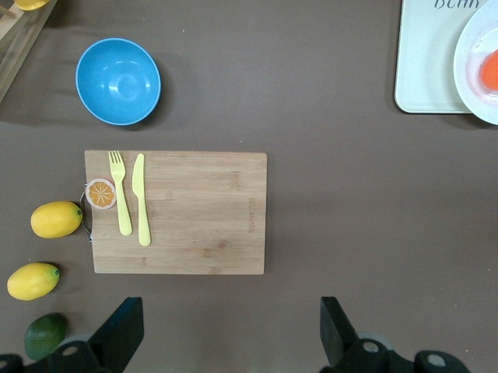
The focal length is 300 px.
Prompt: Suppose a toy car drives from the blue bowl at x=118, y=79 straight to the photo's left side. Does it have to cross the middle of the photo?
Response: no

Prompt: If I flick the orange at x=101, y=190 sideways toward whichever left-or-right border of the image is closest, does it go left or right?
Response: left

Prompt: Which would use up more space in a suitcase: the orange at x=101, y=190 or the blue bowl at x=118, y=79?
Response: the blue bowl

